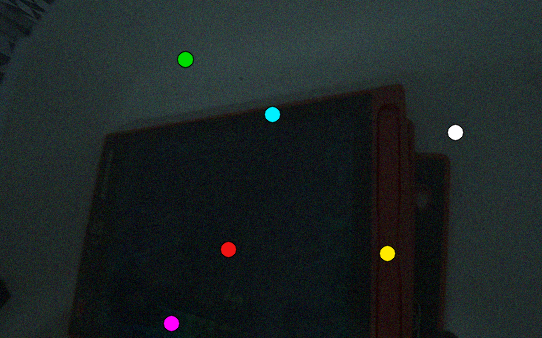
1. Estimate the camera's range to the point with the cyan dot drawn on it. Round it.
6 inches.
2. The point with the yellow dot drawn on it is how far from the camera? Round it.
5 inches.
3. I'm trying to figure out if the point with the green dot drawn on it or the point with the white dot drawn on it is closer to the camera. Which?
The point with the white dot drawn on it.
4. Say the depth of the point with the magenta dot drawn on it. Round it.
6 inches.
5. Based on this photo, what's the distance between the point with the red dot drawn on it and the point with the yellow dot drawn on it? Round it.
3 inches.
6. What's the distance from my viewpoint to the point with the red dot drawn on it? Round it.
6 inches.
